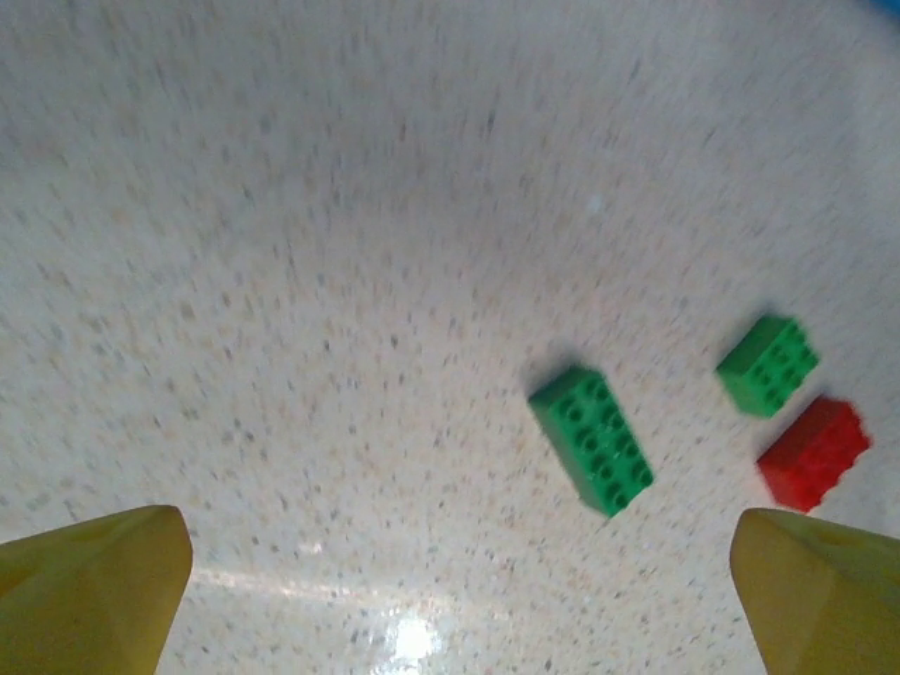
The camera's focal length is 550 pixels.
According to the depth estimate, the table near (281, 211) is 8 in from the camera.
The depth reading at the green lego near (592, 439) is 9 in.
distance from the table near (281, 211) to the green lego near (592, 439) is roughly 6 in
